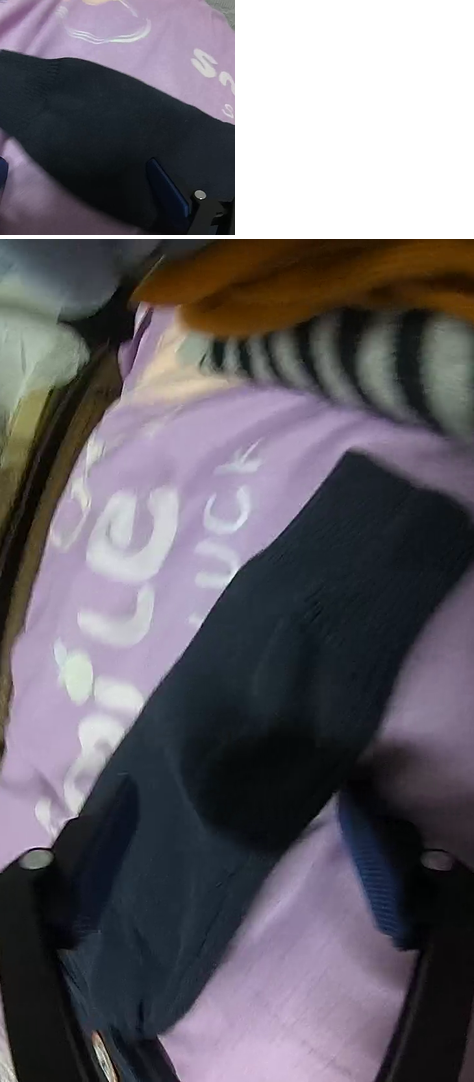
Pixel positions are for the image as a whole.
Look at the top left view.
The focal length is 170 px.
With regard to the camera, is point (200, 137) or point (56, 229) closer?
point (56, 229)

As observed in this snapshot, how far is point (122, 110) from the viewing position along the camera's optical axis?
123 mm

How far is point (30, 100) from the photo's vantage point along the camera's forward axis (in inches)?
4.17

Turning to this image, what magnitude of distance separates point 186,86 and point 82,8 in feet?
0.545

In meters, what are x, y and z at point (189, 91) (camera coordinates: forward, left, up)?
(0.171, -0.080, 0.026)

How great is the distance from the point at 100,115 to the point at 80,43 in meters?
0.087

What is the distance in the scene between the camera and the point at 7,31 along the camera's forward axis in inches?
5.11

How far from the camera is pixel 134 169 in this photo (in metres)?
0.108

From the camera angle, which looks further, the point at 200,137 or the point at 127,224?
the point at 200,137

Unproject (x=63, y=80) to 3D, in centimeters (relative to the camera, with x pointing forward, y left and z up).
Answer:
(11.9, 4.0, 2.8)

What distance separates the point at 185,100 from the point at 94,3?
0.626 ft

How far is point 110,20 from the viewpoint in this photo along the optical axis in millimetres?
196

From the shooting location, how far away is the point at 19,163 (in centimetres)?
8.7

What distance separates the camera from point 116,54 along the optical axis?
0.164 metres

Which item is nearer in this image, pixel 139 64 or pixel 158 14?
pixel 139 64

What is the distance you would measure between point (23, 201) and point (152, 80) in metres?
0.146

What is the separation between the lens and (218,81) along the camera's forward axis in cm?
20.7

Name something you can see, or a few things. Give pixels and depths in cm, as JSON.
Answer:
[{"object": "dark navy sock", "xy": [85, 124], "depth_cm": 11.1}]
